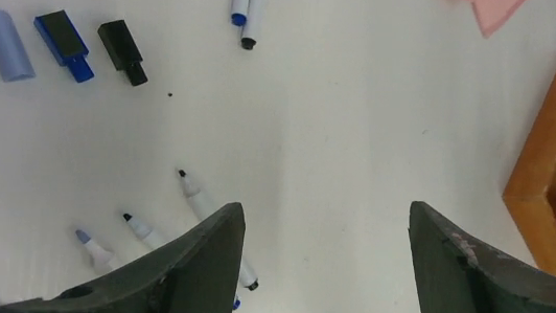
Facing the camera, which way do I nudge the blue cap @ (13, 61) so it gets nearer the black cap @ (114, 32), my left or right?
left
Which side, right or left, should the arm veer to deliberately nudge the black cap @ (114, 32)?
left
